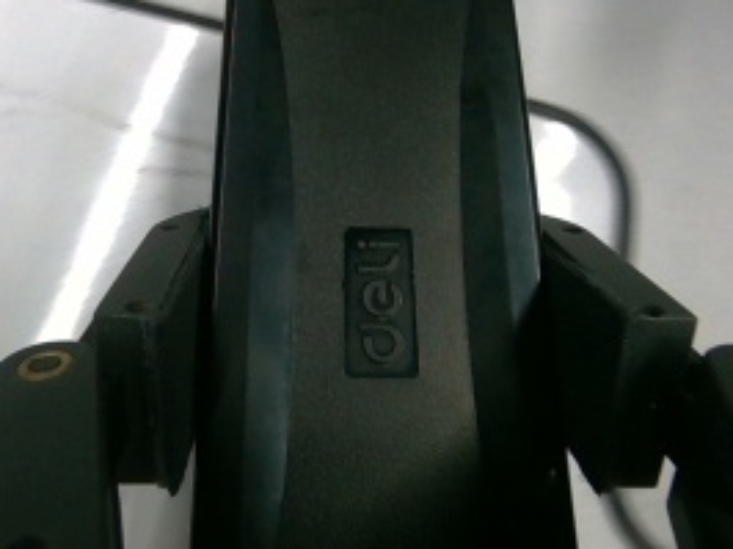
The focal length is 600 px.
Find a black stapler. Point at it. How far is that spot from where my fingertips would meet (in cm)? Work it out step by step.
Where the fingertips would meet: pixel (362, 258), depth ≈ 11.4 cm
Black stapler: pixel (367, 260), depth ≈ 7.9 cm
Ahead = object depth - fingertip depth = 7.9 - 11.4 = -3.5 cm
Right of the fingertips ≈ -0.2 cm
Down from the fingertips ≈ -0.2 cm
Distance = √(ahead² + right² + down²) = √((-3.5)² + (-0.2)² + (-0.2)²) = 3.5 cm
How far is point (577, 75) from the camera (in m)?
0.14
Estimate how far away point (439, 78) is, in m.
0.09
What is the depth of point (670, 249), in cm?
12.3
